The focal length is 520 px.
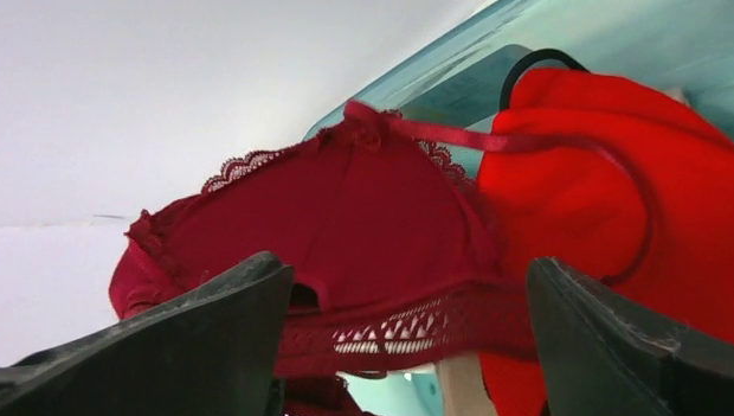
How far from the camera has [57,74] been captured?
0.374 metres

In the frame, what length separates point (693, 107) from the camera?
0.684 ft

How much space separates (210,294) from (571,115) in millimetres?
147

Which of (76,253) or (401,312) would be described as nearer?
(401,312)

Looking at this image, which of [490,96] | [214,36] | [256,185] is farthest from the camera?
[214,36]

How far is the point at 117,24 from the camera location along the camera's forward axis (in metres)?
0.327

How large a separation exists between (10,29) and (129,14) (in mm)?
69

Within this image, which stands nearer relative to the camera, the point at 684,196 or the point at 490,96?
the point at 684,196

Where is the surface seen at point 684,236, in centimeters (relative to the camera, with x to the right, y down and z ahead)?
(10.2, 0.9, 15.5)

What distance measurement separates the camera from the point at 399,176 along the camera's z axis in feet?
0.675

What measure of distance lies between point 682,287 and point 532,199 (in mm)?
61

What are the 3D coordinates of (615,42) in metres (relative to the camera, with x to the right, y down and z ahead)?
(0.097, -0.065, 0.190)

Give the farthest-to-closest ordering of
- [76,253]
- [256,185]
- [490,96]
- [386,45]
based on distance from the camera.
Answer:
[76,253] > [386,45] > [490,96] > [256,185]

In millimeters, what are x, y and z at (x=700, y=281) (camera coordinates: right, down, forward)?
(102, 23, 148)

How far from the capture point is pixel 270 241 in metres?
0.207

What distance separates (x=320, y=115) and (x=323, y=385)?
326mm

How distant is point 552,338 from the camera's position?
12.2 cm

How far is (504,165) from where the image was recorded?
20.1 centimetres

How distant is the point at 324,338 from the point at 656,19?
0.159 m

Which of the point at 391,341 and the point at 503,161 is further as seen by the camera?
the point at 503,161

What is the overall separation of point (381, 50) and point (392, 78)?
146mm

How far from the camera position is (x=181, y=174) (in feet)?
2.023

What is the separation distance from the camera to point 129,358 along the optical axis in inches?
2.97
